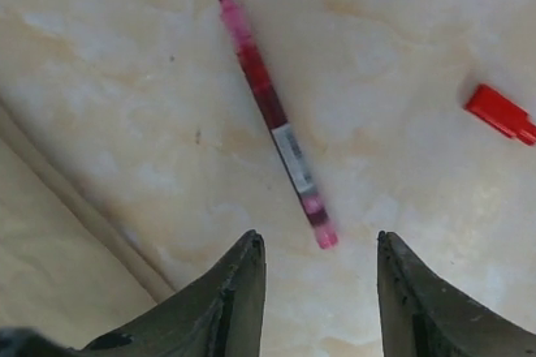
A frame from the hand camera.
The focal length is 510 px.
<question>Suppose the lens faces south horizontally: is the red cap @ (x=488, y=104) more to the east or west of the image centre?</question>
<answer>west</answer>
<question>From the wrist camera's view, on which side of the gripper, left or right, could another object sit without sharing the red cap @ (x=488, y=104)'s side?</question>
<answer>left</answer>
